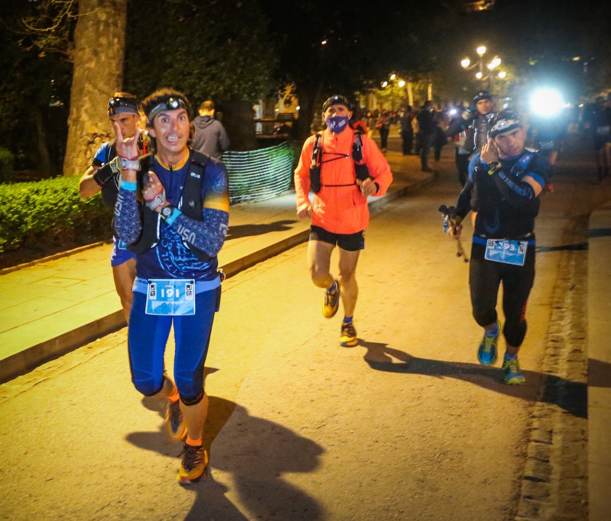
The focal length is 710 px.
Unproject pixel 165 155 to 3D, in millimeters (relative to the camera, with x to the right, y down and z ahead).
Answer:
(-714, -536, 3611)

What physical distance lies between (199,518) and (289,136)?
2004cm

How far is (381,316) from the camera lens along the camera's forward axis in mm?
7086

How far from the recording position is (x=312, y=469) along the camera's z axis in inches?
159

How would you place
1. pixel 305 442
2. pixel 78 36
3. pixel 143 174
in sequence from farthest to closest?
1. pixel 78 36
2. pixel 305 442
3. pixel 143 174

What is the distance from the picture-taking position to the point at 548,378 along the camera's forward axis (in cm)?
537

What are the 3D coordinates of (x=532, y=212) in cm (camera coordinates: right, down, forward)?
(156, -33, 488)

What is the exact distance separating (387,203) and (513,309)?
36.5ft

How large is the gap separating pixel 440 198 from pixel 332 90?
6.97 m

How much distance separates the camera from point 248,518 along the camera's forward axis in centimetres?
354

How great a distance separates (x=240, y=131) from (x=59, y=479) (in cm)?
1527

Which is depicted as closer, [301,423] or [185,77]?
[301,423]

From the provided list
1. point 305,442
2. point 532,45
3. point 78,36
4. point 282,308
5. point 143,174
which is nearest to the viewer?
point 143,174

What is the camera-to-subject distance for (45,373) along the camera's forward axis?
5785mm

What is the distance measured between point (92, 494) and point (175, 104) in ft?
6.93

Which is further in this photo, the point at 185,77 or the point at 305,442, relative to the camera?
the point at 185,77

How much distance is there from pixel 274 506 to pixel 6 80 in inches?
623

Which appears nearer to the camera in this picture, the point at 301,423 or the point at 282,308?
the point at 301,423

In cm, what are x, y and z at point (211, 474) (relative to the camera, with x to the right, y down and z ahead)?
(-53, 122, 403)

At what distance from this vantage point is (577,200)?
15.4 meters

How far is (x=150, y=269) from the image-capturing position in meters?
3.65

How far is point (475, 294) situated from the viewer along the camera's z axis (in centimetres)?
507

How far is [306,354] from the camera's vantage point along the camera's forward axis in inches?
237
